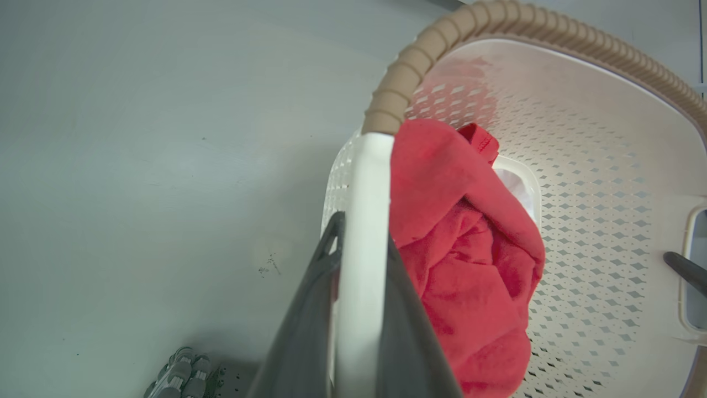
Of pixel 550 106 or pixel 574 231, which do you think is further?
pixel 574 231

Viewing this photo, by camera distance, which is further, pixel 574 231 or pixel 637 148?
pixel 574 231

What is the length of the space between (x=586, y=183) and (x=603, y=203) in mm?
21

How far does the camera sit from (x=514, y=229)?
157mm

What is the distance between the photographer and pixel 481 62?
4.98 inches

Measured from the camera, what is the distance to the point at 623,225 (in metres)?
0.212

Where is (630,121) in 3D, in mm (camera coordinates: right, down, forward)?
(174, -56, 162)

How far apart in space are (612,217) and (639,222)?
0.018 m

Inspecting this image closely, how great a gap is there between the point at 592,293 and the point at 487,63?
0.752 feet

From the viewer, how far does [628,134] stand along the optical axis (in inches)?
6.82

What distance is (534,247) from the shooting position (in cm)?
16.2

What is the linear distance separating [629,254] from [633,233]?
1.7cm

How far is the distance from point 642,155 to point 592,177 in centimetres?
4.1

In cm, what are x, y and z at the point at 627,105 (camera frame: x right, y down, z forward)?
(16.0, -6.2, 15.0)

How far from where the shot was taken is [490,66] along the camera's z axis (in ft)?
0.428

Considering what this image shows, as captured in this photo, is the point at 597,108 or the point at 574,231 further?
the point at 574,231

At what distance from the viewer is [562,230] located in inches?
9.93

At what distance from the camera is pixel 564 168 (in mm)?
234

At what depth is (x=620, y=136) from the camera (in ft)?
0.586

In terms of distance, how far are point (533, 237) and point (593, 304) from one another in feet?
0.461

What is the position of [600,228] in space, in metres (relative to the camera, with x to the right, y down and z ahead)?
(0.213, 0.015, 0.226)
